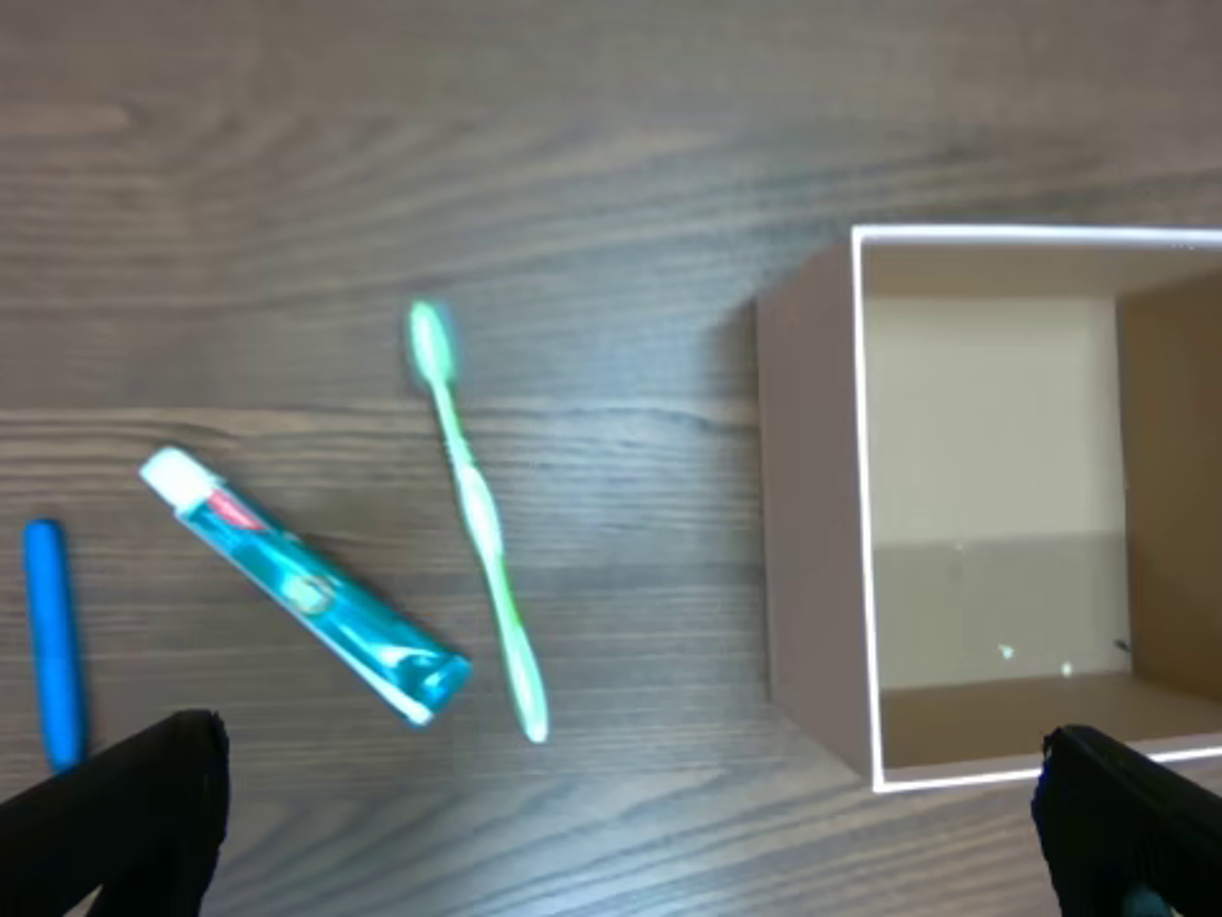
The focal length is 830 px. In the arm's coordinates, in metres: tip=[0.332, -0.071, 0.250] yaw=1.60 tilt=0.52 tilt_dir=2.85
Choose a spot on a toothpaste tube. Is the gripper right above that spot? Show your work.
Toothpaste tube: pixel (408, 666)
Going straight down, the gripper lands at: (525, 559)
Gap right in the picture ~ -0.046 m
Gap up in the picture ~ -0.043 m
Picture right, in the arm's axes = (cos(yaw), sin(yaw)) = (cos(1.60), sin(1.60)) = (-0.029, 1.000)
Picture up, in the arm's axes = (-sin(yaw), cos(yaw)) = (-1.000, -0.029)
Move = gap right * picture right + gap up * picture up = -0.046 * (-0.029, 1.000) + (-0.043) * (-1.000, -0.029) = (0.044, -0.045) m
Target = tip + move = (0.332, -0.071) + (0.044, -0.045) = (0.376, -0.116) m
Length of the move = sqrt(0.044**2 + (-0.045)**2) = 0.063 m
Lined up (within 0.02 m)? 0.063 >= 0.02, so no
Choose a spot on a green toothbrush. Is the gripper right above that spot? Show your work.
Green toothbrush: pixel (428, 332)
Going straight down, the gripper lands at: (525, 559)
Gap right in the picture ~ -0.040 m
Gap up in the picture ~ 0.091 m
Picture right, in the arm's axes = (cos(yaw), sin(yaw)) = (cos(1.60), sin(1.60)) = (-0.029, 1.000)
Picture up, in the arm's axes = (-sin(yaw), cos(yaw)) = (-1.000, -0.029)
Move = gap right * picture right + gap up * picture up = -0.040 * (-0.029, 1.000) + 0.091 * (-1.000, -0.029) = (-0.090, -0.043) m
Target = tip + move = (0.332, -0.071) + (-0.090, -0.043) = (0.242, -0.114) m
Length of the move = sqrt((-0.090)**2 + (-0.043)**2) = 0.100 m
Lined up (within 0.02 m)? 0.100 >= 0.02, so no
